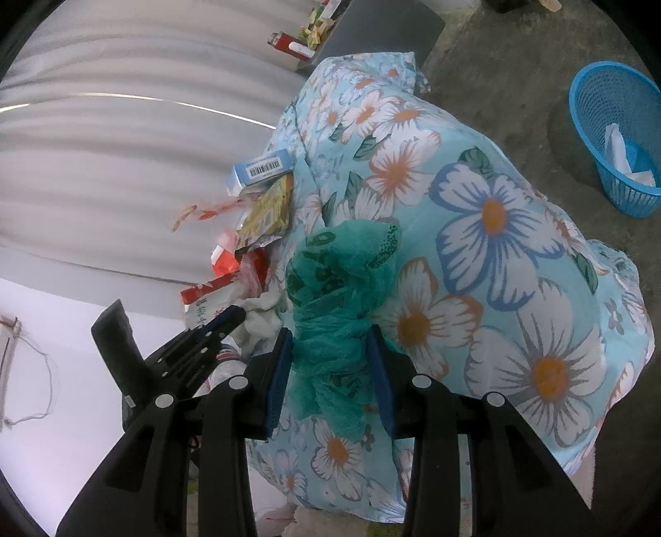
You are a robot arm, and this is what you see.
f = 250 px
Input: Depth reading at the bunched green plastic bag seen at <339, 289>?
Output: Around 116 mm.
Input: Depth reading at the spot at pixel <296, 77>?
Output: Around 869 mm.
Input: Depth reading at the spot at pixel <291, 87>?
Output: Around 895 mm.
